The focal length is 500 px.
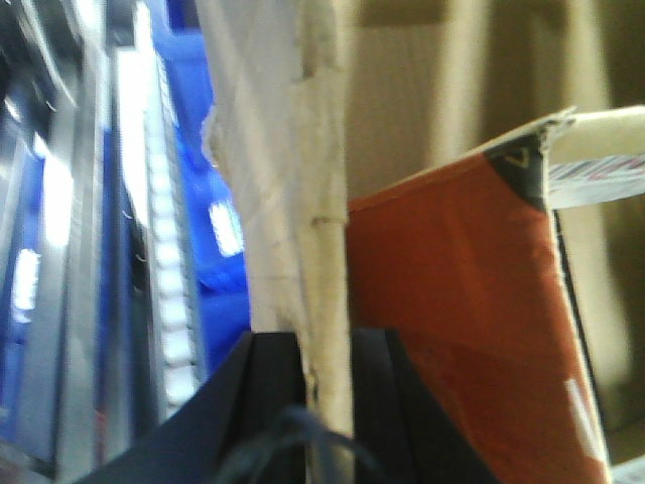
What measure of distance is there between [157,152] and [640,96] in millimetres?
457

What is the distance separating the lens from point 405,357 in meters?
0.091

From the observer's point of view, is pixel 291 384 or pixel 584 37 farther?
pixel 584 37

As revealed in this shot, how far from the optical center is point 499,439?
15.5cm

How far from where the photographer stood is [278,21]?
89 millimetres

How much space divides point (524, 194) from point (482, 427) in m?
0.091

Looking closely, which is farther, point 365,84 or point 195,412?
point 365,84

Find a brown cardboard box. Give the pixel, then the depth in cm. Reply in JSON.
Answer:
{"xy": [303, 151], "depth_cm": 8.0}

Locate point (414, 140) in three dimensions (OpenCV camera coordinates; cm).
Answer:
(6.2, -4.7, 30.0)

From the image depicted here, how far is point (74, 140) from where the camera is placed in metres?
0.546

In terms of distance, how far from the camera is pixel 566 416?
126 millimetres

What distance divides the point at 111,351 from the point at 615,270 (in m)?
0.380

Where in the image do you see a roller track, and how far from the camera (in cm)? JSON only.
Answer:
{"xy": [166, 262], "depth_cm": 48.7}

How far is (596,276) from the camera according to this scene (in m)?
0.307

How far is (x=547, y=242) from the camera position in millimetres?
108

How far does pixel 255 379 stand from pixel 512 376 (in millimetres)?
83

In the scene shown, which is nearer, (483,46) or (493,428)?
(493,428)

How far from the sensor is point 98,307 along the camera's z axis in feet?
1.418

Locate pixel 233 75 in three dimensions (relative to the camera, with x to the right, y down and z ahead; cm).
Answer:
(-2.3, -4.2, 14.6)
